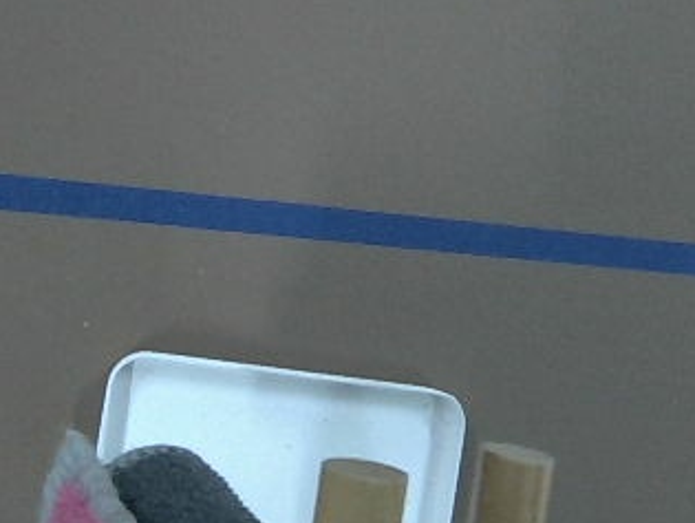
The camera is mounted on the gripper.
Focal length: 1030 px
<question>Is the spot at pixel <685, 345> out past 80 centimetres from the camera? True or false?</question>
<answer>False.</answer>
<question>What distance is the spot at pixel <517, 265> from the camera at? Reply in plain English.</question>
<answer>From where the picture was taken, the spot at pixel <517, 265> is about 32.4 centimetres away.</answer>
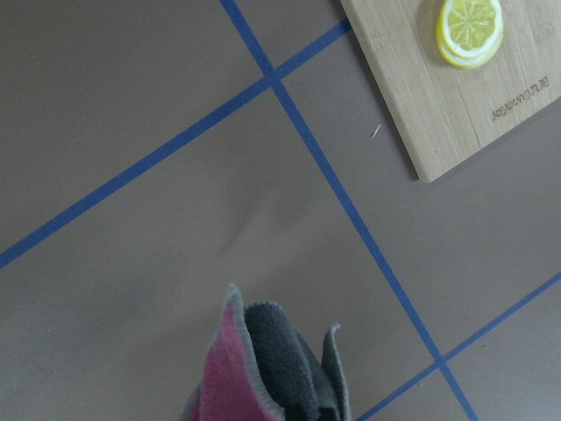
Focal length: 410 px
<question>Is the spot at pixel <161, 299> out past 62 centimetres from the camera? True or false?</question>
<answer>False.</answer>
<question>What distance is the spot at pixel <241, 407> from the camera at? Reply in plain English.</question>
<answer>From where the picture was taken, the spot at pixel <241, 407> is about 17.9 centimetres away.</answer>
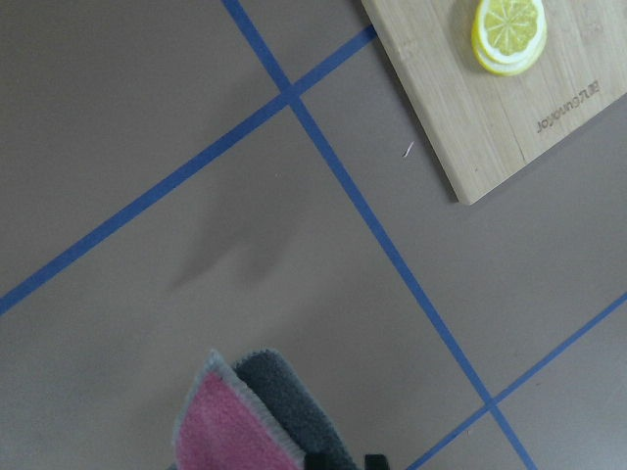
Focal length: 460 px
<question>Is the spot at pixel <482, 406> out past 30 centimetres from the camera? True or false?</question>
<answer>True.</answer>
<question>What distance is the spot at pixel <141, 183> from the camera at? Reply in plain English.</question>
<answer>From where the picture was taken, the spot at pixel <141, 183> is about 33.6 centimetres away.</answer>
